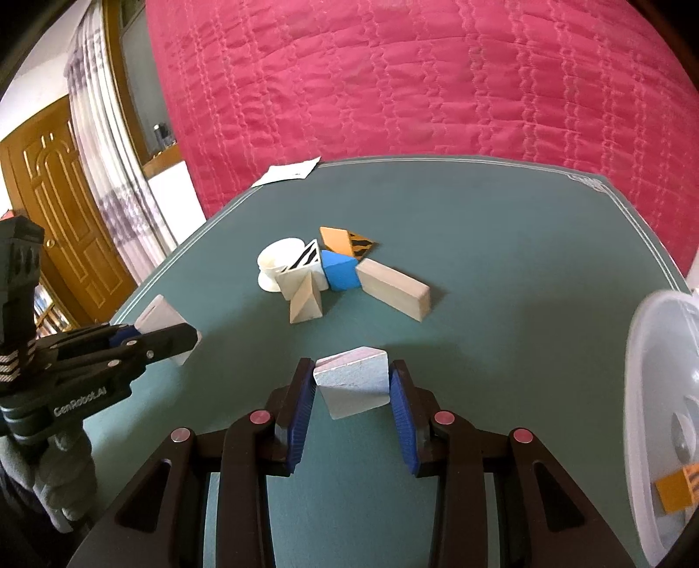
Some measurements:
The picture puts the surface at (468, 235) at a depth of 25.5 centimeters.
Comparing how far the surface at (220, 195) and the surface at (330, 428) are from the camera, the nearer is the surface at (330, 428).
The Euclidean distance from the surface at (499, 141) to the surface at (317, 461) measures 59.7 centimeters.
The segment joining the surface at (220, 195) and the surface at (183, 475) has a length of 92.2 centimeters.
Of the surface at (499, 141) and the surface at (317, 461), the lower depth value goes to the surface at (317, 461).
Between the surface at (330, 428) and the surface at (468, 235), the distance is 22.2 centimeters.
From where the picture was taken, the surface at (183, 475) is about 4.9 centimeters away.
